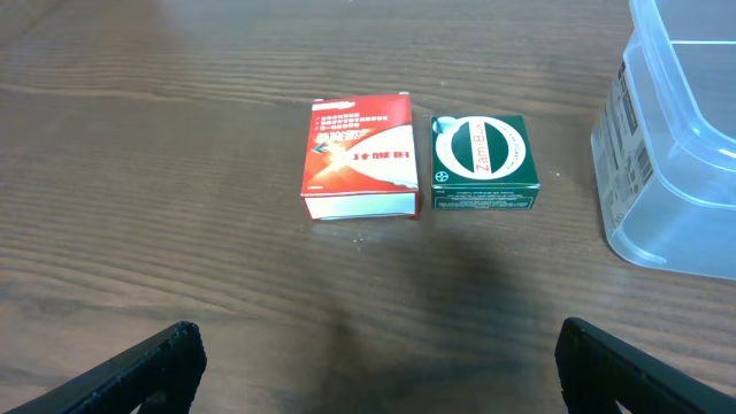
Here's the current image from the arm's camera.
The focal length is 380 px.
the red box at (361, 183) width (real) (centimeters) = 7.0
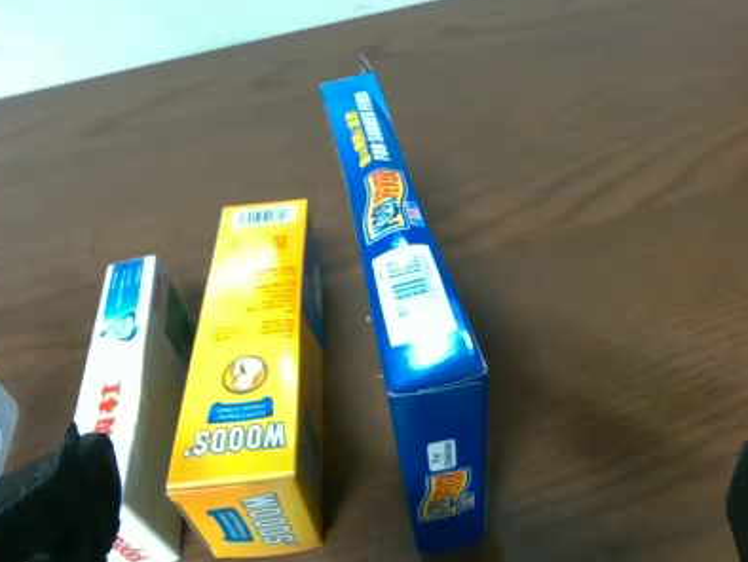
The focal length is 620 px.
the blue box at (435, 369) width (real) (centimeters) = 2.4
